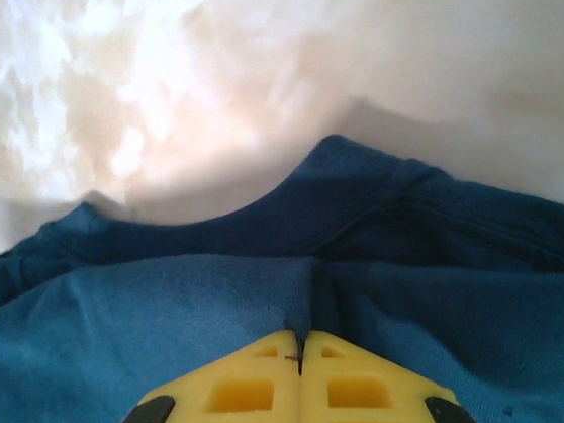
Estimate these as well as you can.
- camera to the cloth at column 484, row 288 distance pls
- In camera coordinates, the cloth at column 484, row 288 has a depth of 99 mm.
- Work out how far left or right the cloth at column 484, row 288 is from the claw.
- The lateral shift required before the jaws line up with the cloth at column 484, row 288 is 46 mm right.
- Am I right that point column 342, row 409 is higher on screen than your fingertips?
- No.
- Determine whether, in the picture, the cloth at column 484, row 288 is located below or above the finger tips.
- The cloth at column 484, row 288 appears above the finger tips in the picture.
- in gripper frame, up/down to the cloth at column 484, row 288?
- To line the gripper up with the cloth at column 484, row 288 in its own frame, it must move 10 mm up.
